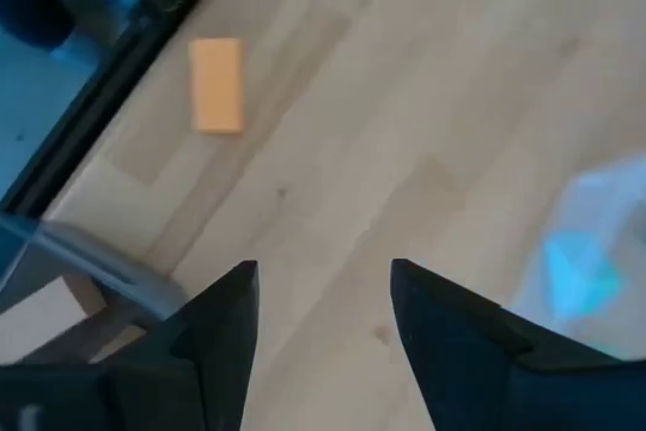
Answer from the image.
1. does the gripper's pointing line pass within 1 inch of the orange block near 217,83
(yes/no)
no
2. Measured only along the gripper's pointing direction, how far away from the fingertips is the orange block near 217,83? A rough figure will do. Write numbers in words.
seven inches
